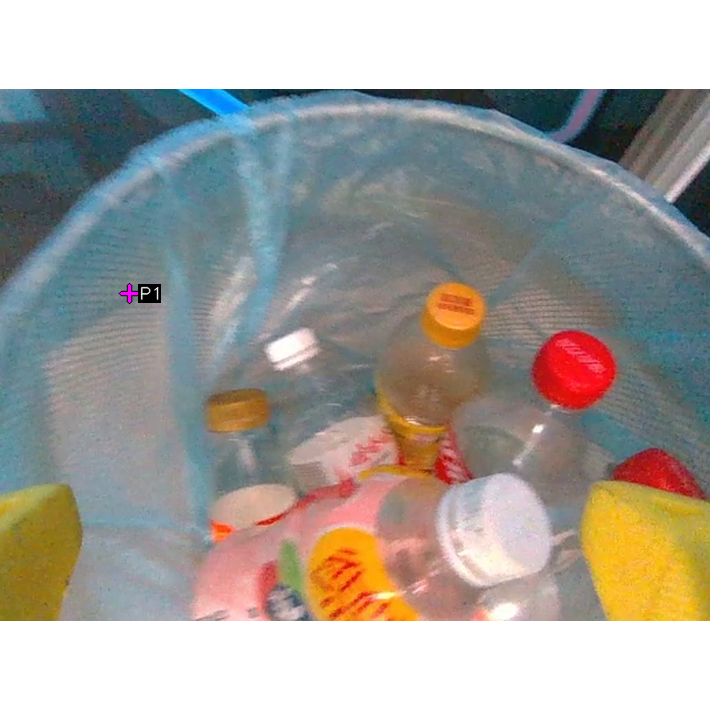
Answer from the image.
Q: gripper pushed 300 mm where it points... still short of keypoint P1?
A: nope
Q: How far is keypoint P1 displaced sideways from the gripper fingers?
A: left by 81 mm
